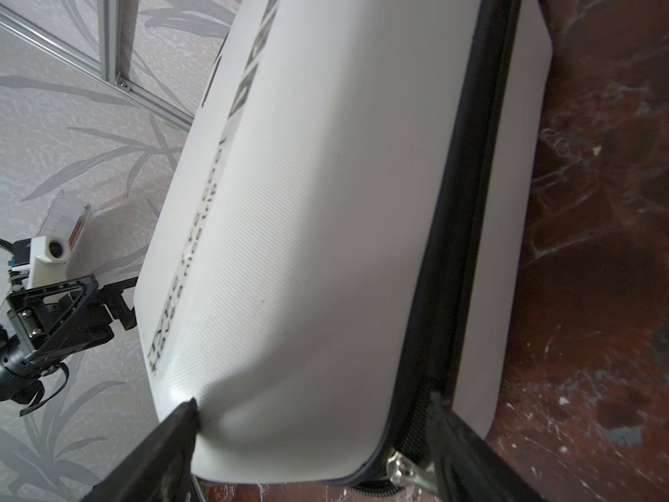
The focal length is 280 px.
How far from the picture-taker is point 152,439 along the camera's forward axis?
0.231ft

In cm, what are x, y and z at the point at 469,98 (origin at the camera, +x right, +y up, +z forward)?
(5.6, 6.0, 12.6)

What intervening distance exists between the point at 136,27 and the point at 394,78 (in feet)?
2.315

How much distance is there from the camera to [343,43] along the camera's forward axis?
0.102m

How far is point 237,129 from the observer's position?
115 mm

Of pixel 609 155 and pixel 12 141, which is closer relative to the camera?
pixel 609 155

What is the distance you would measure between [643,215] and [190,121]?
2.967ft

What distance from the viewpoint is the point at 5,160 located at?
556mm

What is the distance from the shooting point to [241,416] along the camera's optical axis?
9.0 cm

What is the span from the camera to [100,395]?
649 mm

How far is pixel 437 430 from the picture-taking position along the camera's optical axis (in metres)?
0.087

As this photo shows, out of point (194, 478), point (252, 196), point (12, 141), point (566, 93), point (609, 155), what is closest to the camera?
point (252, 196)

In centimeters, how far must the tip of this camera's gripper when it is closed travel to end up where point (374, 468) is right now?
4.0

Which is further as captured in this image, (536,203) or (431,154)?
(536,203)

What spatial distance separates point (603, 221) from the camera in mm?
201

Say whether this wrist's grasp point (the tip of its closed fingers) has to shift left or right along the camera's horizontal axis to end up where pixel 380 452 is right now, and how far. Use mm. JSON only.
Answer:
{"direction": "right", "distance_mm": 27}

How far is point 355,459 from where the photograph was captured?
10.7 cm

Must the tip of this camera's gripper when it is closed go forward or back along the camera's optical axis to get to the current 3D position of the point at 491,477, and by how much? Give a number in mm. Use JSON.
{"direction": "back", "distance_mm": 28}

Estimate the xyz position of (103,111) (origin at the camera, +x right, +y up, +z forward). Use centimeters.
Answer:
(-59.1, 33.2, 67.1)

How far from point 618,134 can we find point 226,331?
10.76 inches

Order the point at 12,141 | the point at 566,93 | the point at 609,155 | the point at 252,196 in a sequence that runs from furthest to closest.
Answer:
1. the point at 12,141
2. the point at 566,93
3. the point at 609,155
4. the point at 252,196

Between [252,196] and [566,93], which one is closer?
[252,196]

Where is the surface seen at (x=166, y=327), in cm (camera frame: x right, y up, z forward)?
(-7.3, -3.1, 11.6)

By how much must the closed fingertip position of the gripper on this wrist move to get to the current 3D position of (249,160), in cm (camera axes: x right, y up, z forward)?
(-2.1, 8.2, 0.9)

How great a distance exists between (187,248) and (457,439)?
0.396ft

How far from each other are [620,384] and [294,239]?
20.3 centimetres

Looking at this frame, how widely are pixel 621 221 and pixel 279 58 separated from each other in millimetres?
223
